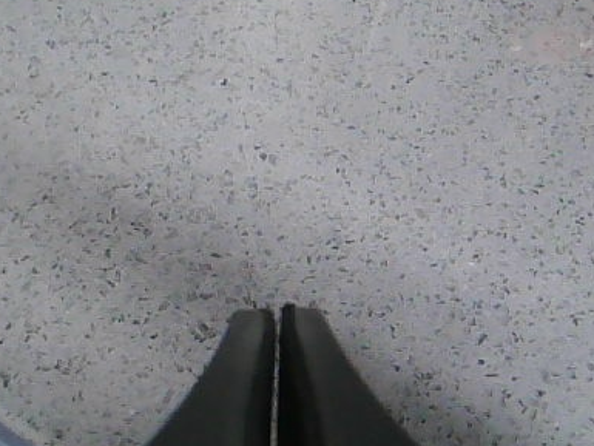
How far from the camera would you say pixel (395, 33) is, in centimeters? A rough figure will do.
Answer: 31 cm
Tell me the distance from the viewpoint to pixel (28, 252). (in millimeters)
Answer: 239 mm
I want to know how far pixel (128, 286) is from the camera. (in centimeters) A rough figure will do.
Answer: 23 cm
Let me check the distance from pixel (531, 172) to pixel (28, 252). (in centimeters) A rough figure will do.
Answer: 17 cm
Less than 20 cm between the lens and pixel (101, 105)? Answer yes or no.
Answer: No
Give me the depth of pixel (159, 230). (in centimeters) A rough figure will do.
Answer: 25 cm
